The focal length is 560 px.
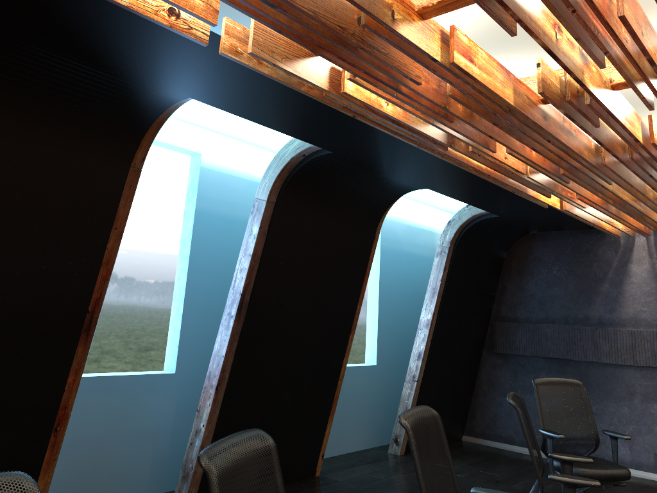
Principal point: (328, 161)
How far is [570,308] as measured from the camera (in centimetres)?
786

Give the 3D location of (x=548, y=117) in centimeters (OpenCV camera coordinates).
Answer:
(143, -29, 367)

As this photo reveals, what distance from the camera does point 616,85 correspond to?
131 inches

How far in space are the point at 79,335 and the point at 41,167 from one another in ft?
4.04

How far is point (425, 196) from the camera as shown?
8.75 m

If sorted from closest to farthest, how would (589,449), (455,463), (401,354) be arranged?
(589,449) < (455,463) < (401,354)

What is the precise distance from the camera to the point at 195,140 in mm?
6032

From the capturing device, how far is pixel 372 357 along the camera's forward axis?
26.1 feet

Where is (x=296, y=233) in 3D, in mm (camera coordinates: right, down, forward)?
(-303, 681, 5375)

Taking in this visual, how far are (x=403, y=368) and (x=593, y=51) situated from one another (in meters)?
6.77

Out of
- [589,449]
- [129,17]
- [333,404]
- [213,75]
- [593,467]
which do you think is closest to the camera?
[129,17]

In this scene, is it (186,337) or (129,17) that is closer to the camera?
(129,17)

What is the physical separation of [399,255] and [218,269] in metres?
3.46

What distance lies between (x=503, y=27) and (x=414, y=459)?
2.05 metres

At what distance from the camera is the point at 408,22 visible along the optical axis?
260 cm

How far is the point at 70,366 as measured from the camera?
3952 millimetres

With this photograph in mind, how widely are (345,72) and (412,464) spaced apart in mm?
5577

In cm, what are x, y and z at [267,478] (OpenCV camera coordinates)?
(-23, 121, 215)

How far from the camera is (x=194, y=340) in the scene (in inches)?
224

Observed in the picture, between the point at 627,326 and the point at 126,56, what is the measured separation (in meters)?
7.08

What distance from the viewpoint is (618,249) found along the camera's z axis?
762cm

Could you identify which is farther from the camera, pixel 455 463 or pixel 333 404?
pixel 455 463
